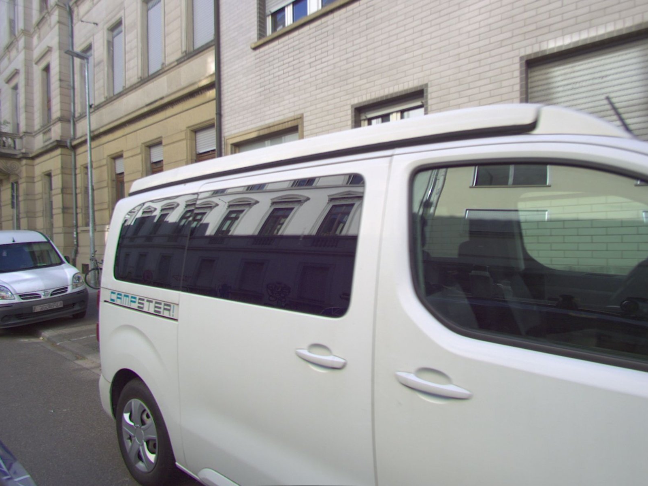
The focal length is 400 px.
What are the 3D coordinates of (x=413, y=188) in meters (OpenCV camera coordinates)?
(0.31, -0.18, 1.42)

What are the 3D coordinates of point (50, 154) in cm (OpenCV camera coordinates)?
(-993, -311, 1433)

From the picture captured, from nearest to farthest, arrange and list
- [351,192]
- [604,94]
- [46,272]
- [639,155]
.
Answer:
[639,155]
[604,94]
[351,192]
[46,272]

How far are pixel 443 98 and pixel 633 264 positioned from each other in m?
0.74

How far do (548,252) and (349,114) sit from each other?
0.83 m

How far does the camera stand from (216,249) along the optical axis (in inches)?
91.1

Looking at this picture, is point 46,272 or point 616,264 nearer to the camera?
point 616,264

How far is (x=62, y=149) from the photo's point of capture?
1380 cm

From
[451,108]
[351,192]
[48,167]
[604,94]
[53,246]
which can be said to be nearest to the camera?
[604,94]

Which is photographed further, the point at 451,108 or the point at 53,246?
the point at 53,246

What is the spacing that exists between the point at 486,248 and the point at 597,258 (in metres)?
0.28

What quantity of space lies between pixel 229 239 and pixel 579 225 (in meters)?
1.62

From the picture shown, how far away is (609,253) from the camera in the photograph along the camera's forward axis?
1050 millimetres

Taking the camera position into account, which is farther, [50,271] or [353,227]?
[50,271]

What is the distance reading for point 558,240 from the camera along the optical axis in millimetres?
1185

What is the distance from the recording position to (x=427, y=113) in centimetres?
144

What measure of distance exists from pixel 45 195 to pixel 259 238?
56.2 ft

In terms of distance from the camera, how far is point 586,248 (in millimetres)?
1140

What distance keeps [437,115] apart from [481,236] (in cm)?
40

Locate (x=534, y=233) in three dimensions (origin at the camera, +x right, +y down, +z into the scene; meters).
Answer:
(0.61, -0.03, 1.20)

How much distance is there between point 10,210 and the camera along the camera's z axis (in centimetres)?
1685

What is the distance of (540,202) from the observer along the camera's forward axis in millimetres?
1191

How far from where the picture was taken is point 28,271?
7.13 metres
